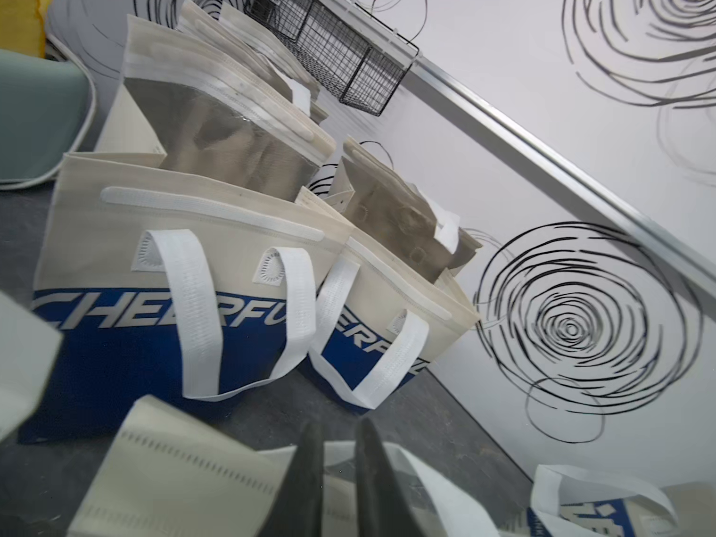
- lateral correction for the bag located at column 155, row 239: 10.9 centimetres to the left
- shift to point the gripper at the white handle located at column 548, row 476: 23.3 centimetres to the right; 28.0 centimetres down
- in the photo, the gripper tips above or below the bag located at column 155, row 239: below
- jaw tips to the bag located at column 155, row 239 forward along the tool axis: 10.5 centimetres
